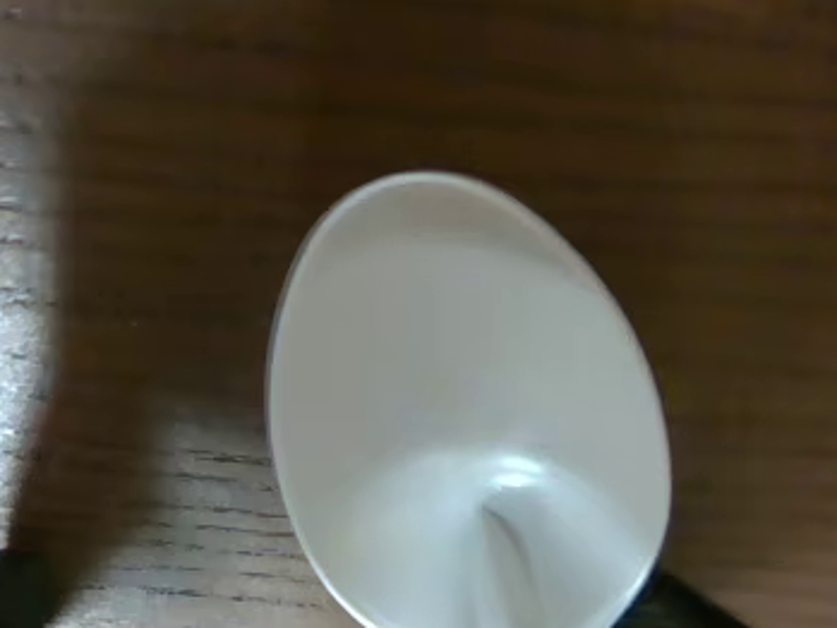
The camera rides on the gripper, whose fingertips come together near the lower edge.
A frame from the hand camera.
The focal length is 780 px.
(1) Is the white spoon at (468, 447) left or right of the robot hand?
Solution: Right.
